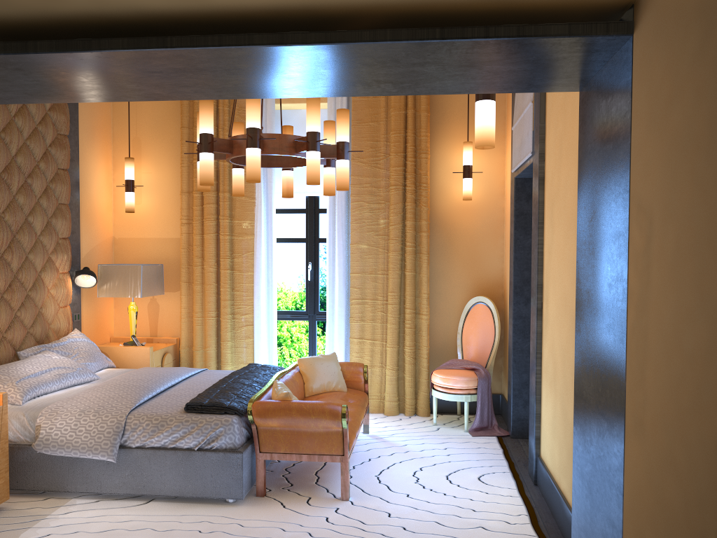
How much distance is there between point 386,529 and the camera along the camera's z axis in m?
3.41

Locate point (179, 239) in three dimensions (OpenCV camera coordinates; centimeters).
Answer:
(-180, -43, 624)

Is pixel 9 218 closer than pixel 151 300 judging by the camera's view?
Yes

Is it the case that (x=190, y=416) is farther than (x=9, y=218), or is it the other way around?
(x=9, y=218)

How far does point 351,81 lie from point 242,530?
2472 millimetres

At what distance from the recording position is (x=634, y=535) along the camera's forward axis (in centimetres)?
166

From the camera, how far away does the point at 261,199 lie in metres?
5.97

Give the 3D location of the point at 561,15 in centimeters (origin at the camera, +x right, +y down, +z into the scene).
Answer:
(58, -77, 179)

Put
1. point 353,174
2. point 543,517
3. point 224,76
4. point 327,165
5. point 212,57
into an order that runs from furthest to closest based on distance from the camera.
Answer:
point 353,174
point 327,165
point 543,517
point 224,76
point 212,57

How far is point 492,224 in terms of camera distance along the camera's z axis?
19.4 feet

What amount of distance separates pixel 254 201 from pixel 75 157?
1.61 metres

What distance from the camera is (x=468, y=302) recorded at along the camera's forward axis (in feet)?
19.2

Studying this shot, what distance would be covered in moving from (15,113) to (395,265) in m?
3.32

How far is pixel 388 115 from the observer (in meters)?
5.83

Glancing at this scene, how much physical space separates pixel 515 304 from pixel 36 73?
3.97 meters

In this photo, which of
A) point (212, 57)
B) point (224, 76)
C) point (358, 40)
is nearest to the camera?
point (358, 40)

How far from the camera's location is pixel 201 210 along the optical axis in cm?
601

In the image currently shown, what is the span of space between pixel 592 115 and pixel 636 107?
1.43ft

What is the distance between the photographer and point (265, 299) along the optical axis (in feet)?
19.9

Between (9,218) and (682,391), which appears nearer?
(682,391)

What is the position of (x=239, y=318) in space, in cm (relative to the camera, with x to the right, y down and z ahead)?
(-117, 35, 606)

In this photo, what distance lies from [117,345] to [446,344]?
126 inches

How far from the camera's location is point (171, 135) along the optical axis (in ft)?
20.3
